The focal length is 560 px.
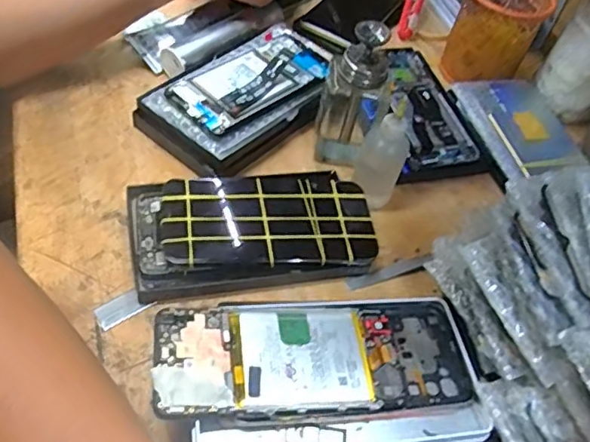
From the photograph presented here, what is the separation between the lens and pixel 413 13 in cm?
64.4

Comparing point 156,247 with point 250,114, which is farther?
point 250,114

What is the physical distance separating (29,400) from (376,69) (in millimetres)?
342

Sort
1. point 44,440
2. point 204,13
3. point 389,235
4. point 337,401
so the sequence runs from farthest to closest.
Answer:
point 204,13
point 389,235
point 337,401
point 44,440

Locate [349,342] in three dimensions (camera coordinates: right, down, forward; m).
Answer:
(0.036, 0.079, 0.368)

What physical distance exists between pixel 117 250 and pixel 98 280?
0.094 ft

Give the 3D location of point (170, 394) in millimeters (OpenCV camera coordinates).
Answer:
(-70, 98, 318)

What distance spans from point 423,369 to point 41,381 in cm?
24.9

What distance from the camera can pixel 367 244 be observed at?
1.405ft

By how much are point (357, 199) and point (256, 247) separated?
9.6cm

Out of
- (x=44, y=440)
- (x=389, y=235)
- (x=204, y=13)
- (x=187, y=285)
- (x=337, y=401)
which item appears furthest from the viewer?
(x=204, y=13)

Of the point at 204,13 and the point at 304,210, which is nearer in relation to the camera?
the point at 304,210

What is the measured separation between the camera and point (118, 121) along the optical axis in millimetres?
498

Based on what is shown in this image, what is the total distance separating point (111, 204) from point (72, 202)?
2.9cm

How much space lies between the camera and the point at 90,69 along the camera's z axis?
0.531 metres

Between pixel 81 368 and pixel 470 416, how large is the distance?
256mm

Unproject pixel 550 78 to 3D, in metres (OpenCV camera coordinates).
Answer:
(0.252, -0.141, 0.557)

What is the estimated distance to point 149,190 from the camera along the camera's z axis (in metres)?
0.437

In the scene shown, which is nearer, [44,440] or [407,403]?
[44,440]

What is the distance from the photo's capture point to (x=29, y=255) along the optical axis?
0.405 metres

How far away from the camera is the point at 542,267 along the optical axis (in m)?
0.320

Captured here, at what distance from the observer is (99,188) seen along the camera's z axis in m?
0.451

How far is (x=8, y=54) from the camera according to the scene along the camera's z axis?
0.465 m
